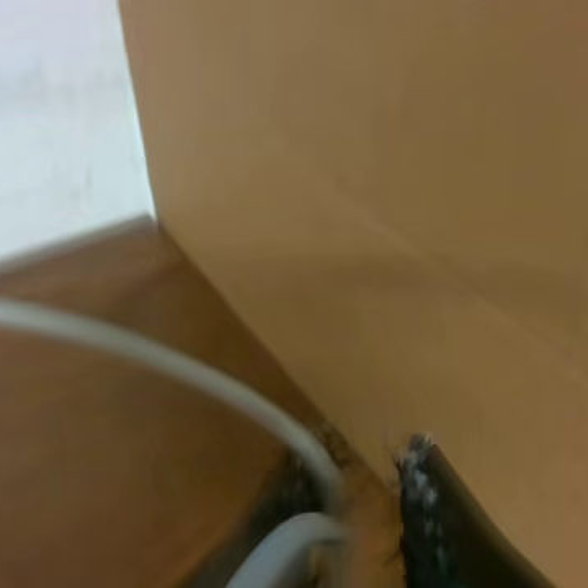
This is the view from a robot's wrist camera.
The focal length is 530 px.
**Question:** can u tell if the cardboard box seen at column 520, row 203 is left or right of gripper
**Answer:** Right, that's it.

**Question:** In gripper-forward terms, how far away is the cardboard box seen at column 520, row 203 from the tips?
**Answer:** About 0.096 m.

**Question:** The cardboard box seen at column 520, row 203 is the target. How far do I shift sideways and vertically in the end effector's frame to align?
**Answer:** You'd move 0.054 m right and 0.026 m up.

